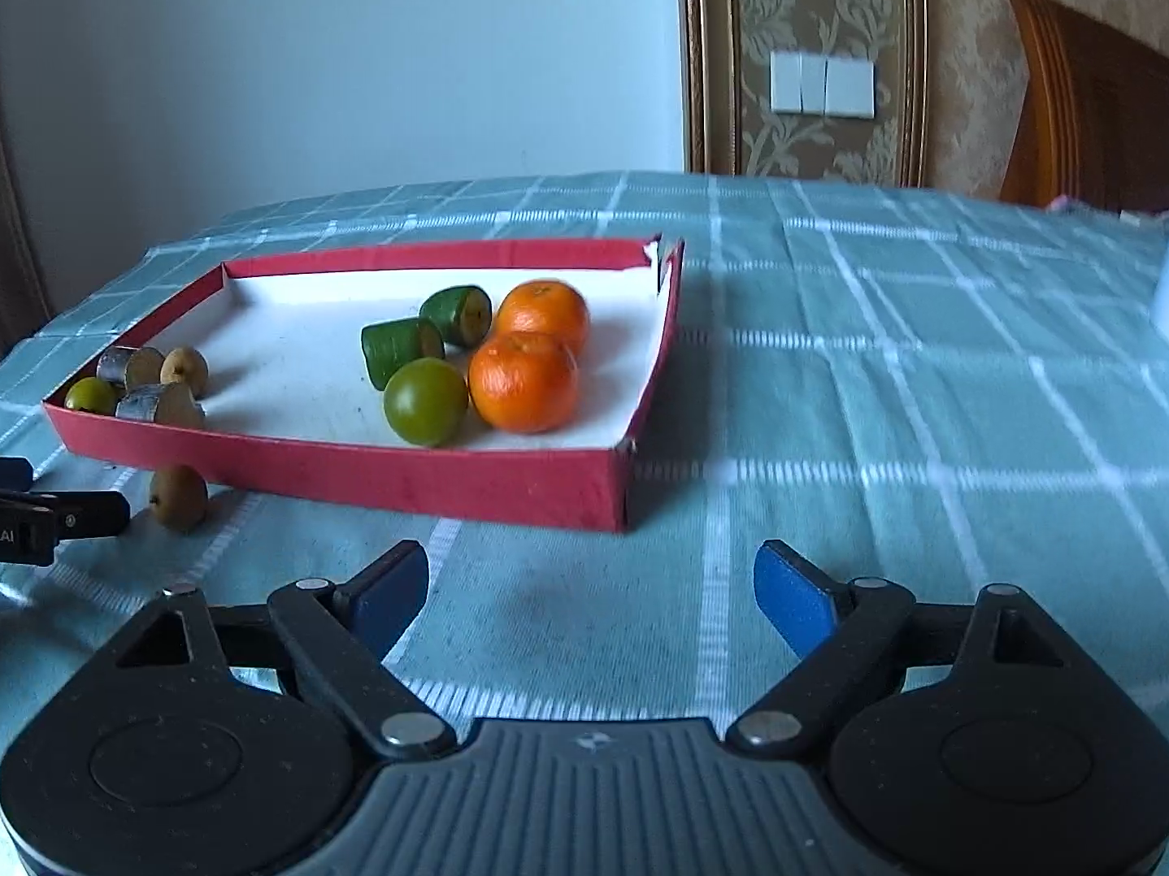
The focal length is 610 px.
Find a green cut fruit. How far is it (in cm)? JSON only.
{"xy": [393, 344], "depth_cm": 26.1}
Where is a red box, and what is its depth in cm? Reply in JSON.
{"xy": [568, 477], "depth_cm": 18.3}
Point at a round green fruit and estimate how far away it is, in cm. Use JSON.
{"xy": [90, 396], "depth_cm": 24.2}
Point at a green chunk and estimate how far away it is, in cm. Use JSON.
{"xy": [460, 311], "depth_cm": 29.0}
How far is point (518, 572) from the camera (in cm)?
18.6
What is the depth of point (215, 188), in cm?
81.9
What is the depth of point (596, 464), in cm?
17.9
